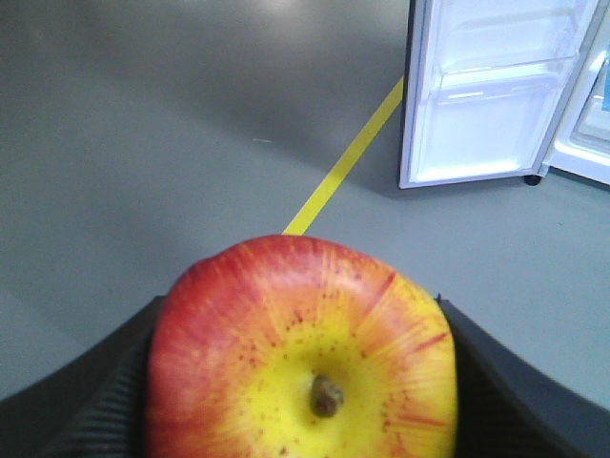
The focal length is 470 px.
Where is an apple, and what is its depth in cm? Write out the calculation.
Pixel: (295, 347)
Endpoints: (151, 346), (453, 346)
Span in the image = 453 − 151 = 302 px
True span ≈ 6.1 cm
Depth = focal length × true span / span in the image = 470 × 6.1 / 302 = 9.5 cm
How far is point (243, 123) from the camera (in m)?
1.677
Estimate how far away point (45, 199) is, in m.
1.552
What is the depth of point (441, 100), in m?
1.081
